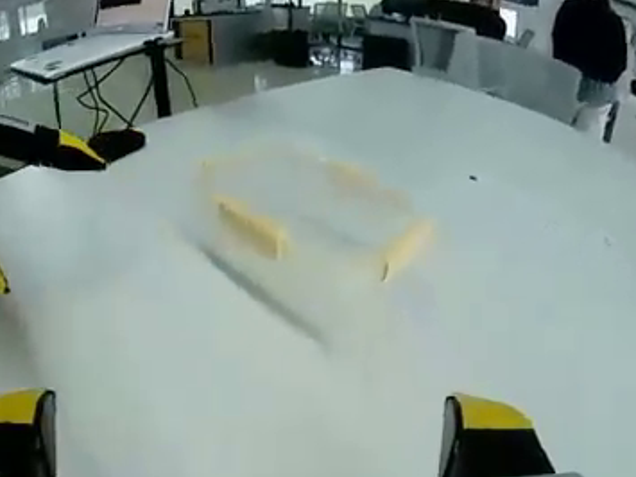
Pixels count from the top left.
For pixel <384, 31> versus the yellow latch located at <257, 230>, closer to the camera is the yellow latch located at <257, 230>.
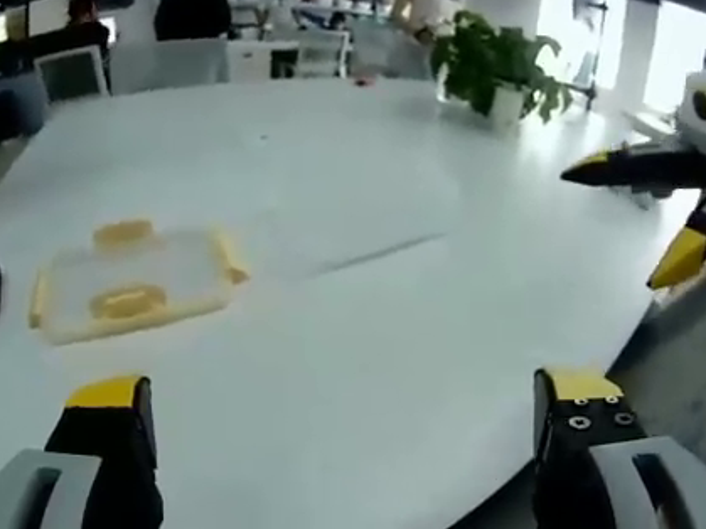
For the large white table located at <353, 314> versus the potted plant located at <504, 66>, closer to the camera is the large white table.
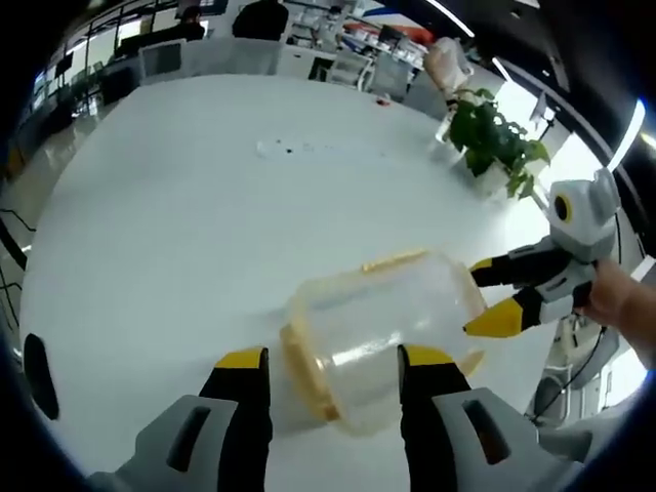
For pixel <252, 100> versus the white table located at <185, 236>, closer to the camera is the white table located at <185, 236>.
